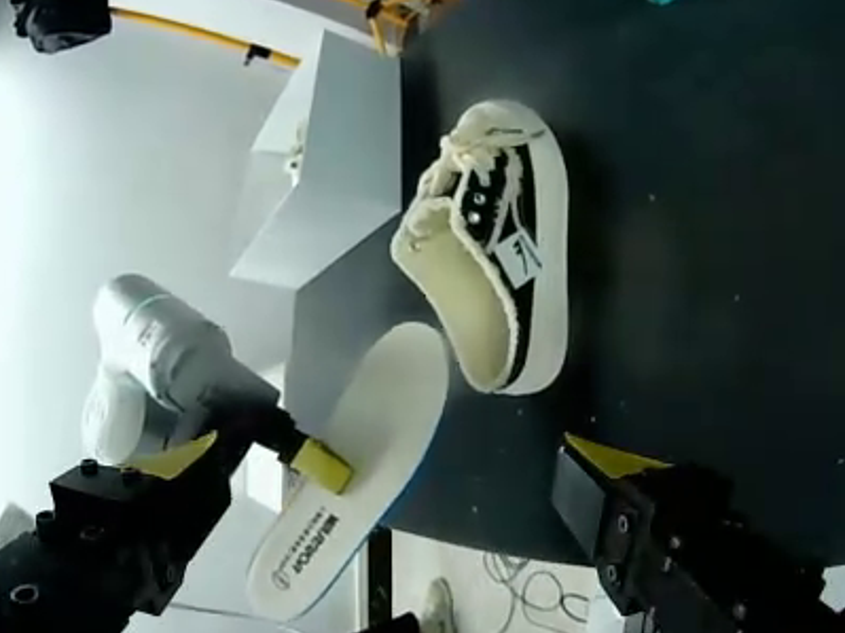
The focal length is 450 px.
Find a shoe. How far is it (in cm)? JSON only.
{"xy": [479, 242], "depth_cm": 29.5}
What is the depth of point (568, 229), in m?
0.33
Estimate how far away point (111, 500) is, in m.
0.06
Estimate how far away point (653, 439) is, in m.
0.24
